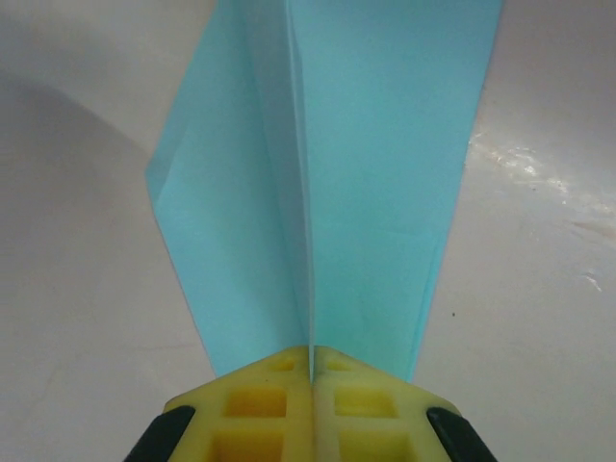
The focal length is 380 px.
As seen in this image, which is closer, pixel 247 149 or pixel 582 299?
pixel 582 299

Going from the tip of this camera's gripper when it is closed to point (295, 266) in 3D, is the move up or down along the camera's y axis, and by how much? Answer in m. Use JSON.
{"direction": "up", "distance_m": 0.024}

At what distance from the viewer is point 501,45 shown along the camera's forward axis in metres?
0.111

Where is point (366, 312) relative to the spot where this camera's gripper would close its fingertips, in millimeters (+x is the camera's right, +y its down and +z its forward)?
(14, -13, 3)

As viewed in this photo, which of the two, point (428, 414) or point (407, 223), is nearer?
point (428, 414)

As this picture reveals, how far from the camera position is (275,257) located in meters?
0.109

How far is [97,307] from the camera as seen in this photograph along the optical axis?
118 mm

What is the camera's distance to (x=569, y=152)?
9.8 cm

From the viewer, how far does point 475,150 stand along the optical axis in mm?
104

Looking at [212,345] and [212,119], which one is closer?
[212,345]

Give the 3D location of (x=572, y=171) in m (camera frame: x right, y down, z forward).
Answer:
(0.069, -0.015, 0.097)

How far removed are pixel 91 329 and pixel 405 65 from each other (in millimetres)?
126

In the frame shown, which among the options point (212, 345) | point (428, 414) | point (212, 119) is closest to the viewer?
point (428, 414)

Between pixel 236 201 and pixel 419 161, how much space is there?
55mm

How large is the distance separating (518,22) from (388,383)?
110 millimetres

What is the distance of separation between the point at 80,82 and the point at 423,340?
15.6 cm

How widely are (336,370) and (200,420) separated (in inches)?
1.21

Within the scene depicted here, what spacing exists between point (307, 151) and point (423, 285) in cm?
5.2

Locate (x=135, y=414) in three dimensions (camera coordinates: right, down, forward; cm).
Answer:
(-4.8, 5.2, 10.6)

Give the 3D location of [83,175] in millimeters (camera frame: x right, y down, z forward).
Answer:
(-80, -20, 134)

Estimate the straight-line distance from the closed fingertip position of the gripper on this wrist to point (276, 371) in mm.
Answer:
18

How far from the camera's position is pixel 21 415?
0.114 meters

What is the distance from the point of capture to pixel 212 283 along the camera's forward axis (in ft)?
0.363

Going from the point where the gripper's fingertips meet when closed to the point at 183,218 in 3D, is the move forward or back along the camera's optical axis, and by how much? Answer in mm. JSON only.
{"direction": "forward", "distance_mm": 25}

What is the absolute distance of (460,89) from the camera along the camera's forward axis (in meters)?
0.110

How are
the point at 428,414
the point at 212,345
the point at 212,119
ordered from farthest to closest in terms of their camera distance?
the point at 212,119, the point at 212,345, the point at 428,414

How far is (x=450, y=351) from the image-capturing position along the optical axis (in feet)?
0.302
